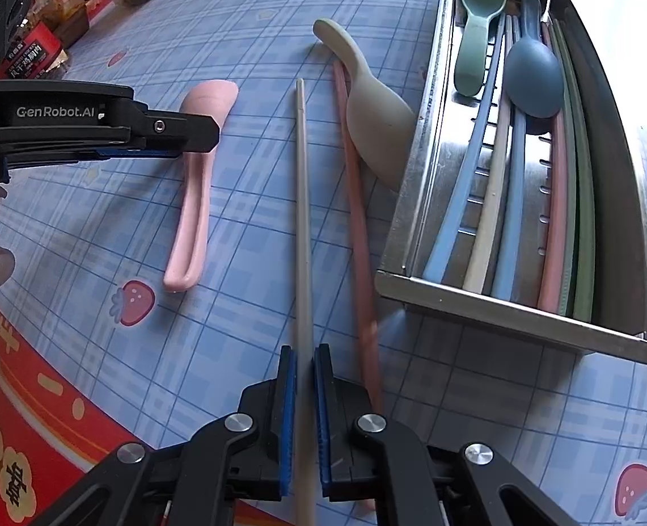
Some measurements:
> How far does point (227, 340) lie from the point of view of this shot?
The camera is 5.5 inches from point (227, 340).
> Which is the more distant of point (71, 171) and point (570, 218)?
Point (71, 171) is more distant.
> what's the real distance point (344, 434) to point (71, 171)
Close to 10.5 inches.
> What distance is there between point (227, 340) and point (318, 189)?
My estimate is 3.1 inches.
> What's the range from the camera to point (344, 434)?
Point (344, 434) sits about 3.0 inches away.
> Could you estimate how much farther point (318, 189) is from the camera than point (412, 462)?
I'd say 3.7 inches.
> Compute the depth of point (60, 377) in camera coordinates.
Roughly 5.9 inches from the viewpoint.
